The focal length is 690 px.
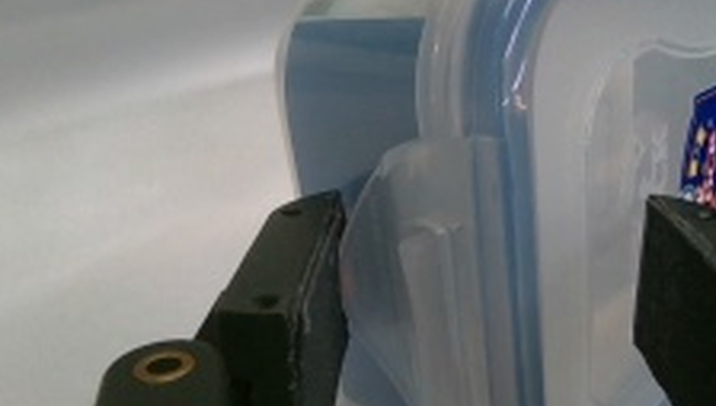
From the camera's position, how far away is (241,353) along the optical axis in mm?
73

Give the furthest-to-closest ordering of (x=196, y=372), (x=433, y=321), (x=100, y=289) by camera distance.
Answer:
(x=100, y=289) → (x=433, y=321) → (x=196, y=372)

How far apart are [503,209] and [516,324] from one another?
1.5cm

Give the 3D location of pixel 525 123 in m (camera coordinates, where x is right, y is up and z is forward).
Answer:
(0.020, 0.010, 0.083)

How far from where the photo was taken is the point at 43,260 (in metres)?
0.15

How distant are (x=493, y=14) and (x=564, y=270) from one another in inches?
1.41

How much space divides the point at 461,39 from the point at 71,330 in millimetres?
101

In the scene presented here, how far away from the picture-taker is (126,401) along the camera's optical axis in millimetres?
63

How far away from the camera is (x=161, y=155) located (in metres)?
0.18

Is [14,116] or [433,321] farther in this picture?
[14,116]

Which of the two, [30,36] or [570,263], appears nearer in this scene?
[570,263]

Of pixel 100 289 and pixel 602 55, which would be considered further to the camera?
pixel 100 289

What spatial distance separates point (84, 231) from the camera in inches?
6.11

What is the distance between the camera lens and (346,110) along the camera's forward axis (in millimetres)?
106

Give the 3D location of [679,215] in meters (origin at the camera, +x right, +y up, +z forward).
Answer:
(0.041, -0.002, 0.084)

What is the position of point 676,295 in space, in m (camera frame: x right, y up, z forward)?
(0.039, -0.011, 0.082)

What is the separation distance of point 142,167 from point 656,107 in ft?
0.39

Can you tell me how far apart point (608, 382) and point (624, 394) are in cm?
1.3

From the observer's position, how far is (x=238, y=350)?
0.07 meters

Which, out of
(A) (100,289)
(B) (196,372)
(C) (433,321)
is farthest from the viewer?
(A) (100,289)

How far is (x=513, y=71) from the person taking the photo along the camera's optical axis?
80 millimetres

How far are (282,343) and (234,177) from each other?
11.1 cm

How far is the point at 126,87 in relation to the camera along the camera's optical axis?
0.18 meters
